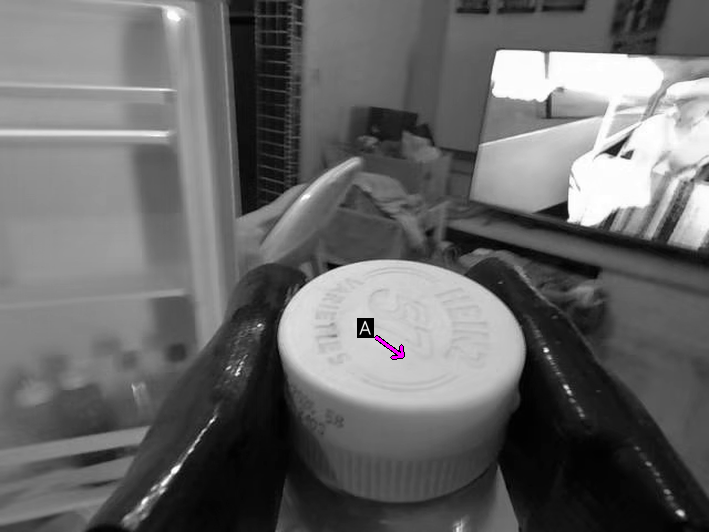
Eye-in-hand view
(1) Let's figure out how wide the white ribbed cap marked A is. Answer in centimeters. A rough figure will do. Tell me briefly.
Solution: My estimate is 3 cm.
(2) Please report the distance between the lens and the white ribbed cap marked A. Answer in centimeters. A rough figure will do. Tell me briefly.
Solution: Roughly 6 cm from the viewpoint.
